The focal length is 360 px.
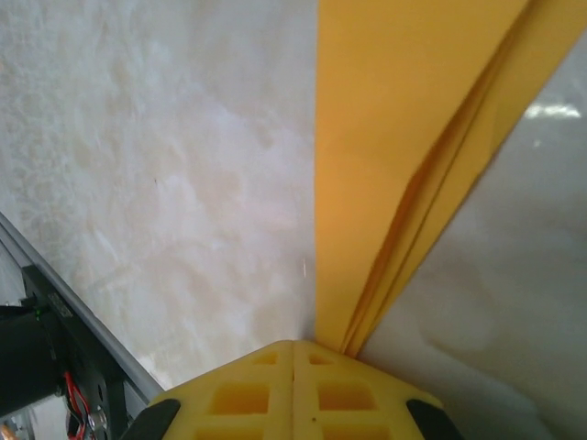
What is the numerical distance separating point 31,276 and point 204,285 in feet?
0.78

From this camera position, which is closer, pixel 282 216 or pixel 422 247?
pixel 422 247

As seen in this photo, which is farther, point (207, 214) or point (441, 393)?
point (207, 214)

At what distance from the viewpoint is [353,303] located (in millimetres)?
77

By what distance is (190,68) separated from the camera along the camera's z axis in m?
0.10

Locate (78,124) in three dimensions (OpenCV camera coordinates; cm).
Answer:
(-10.6, -4.9, 17.6)

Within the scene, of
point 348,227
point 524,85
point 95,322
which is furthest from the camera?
point 95,322

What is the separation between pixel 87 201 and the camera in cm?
18.6

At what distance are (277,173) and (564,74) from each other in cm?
5.7

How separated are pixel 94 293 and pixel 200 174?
0.14 meters

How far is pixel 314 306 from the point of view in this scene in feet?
0.28

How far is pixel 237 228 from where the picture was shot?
0.335ft

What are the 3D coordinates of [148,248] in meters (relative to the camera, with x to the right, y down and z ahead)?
(-0.059, 0.010, 0.145)

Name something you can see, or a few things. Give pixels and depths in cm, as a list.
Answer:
- tabletop (166, 183): 12.5 cm

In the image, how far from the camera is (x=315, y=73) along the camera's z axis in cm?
7.4

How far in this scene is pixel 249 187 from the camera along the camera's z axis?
0.312 ft

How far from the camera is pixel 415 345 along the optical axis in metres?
0.07
